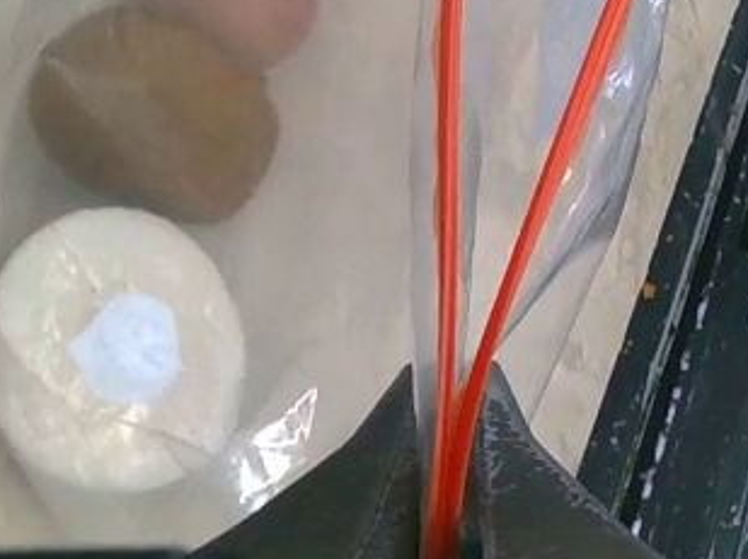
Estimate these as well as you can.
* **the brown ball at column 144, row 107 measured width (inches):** 3.1
